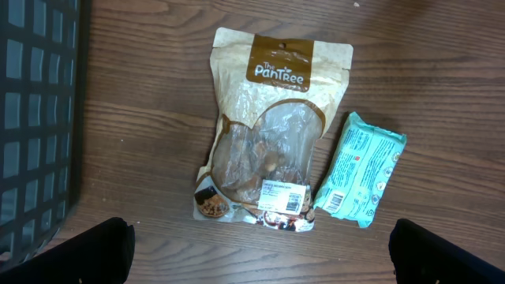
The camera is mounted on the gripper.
est. distance the teal packet located at <371, 146> to the white barcode label located at <282, 194>: 115 millimeters
the teal packet located at <371, 146> aperture needed: 71 millimeters
the white barcode label located at <282, 194> vs the teal packet located at <371, 146> bigger: the teal packet
the white barcode label located at <282, 194> width estimate: 35 millimeters
